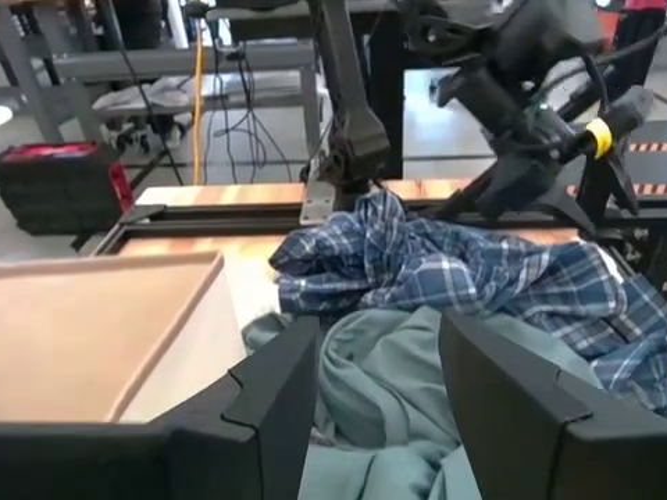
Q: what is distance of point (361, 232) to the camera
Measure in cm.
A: Approx. 49.2 centimeters.
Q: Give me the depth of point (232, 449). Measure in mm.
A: Approx. 46 millimeters.
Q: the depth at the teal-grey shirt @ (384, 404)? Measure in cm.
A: Approx. 34.2 centimeters.
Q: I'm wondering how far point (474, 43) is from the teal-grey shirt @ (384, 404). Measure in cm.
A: Approx. 33.3 centimeters.
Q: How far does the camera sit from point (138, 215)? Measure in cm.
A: Approx. 76.0 centimeters.
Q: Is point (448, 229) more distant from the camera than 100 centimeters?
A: Nope.
